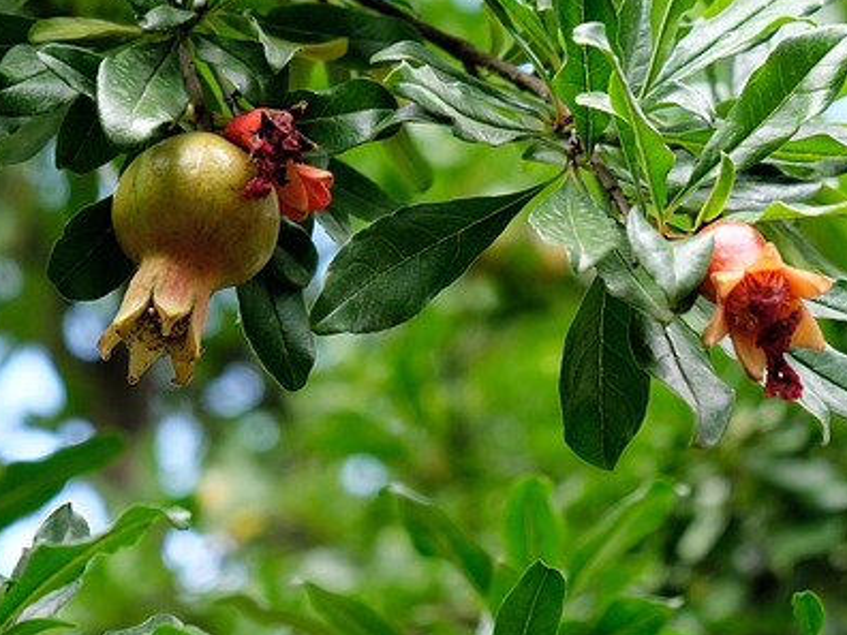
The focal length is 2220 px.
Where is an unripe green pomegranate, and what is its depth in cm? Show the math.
Position in the image: (185, 244)
Opposite edges: (135, 381), (217, 135)
Size in pixels = √((217 − 135)² + (381 − 135)²) = 259 px
True size ≈ 6.3 cm
Depth = focal length × true size / size in pixels = 2220 × 6.3 / 259 = 54.0 cm
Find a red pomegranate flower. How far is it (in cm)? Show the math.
Position in the image: (760, 306)
Opposite edges: (728, 221), (796, 398)
Size in pixels = √((796 − 728)² + (398 − 221)²) = 190 px
True size ≈ 4.4 cm
Depth = focal length × true size / size in pixels = 2220 × 4.4 / 190 = 51.4 cm
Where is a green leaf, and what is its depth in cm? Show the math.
Position in the image: (409, 261)
Opposite edges: (313, 321), (537, 189)
Size in pixels = √((537 − 313)² + (321 − 189)²) = 260 px
True size ≈ 6.5 cm
Depth = focal length × true size / size in pixels = 2220 × 6.5 / 260 = 55.5 cm
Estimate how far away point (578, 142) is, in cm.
56.2
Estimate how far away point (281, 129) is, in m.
0.55
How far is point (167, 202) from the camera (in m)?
0.54
